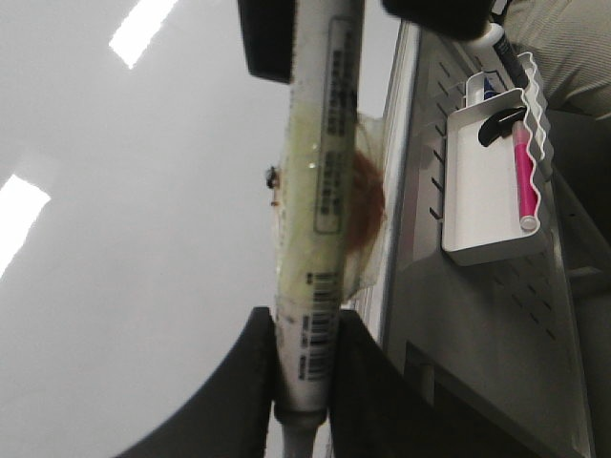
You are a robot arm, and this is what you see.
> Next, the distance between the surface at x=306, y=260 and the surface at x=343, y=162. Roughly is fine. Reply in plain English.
Somewhere around 2 cm.
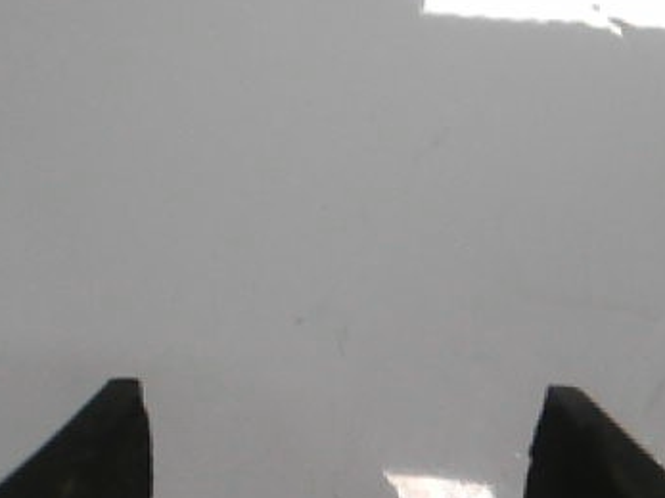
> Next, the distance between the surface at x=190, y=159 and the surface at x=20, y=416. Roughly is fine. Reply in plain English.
Somewhere around 9 cm.
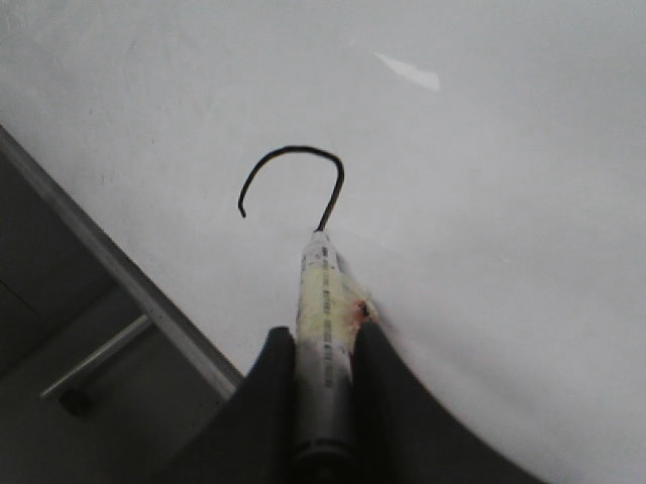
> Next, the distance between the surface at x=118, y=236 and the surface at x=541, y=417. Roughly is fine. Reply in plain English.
Somewhere around 27 cm.
